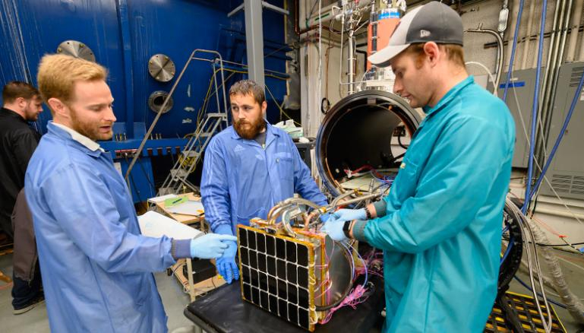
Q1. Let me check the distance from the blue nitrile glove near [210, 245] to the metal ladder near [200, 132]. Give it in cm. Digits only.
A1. 191.5

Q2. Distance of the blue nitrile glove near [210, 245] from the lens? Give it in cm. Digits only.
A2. 95.5

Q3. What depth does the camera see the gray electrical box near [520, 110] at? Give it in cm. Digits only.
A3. 227.6

